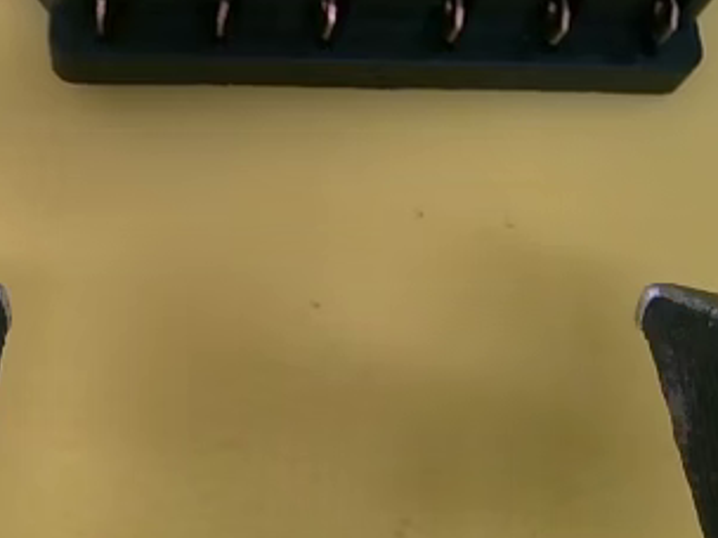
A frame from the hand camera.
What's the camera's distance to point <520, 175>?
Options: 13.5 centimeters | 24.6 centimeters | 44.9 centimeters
13.5 centimeters
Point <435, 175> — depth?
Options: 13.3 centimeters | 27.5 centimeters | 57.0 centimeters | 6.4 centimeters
13.3 centimeters
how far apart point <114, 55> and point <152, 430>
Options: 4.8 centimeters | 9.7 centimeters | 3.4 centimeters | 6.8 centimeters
4.8 centimeters
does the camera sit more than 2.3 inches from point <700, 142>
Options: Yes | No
Yes
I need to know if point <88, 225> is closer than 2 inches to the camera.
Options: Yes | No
No
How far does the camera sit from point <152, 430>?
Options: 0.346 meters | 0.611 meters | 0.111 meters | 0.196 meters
0.111 meters
